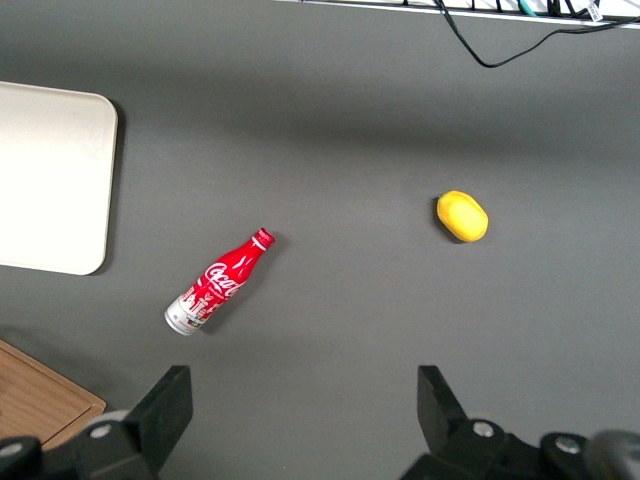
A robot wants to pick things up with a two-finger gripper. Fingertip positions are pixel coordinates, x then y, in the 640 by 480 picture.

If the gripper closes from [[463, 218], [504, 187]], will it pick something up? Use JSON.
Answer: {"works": false, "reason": "finger_hits_object"}

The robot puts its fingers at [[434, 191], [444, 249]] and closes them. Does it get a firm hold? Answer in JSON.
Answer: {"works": false, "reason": "slips"}

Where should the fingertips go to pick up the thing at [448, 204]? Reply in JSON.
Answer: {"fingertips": [[440, 232], [478, 200]]}

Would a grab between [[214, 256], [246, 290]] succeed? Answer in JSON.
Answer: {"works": true}

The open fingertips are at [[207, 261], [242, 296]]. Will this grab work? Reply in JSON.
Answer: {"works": true}

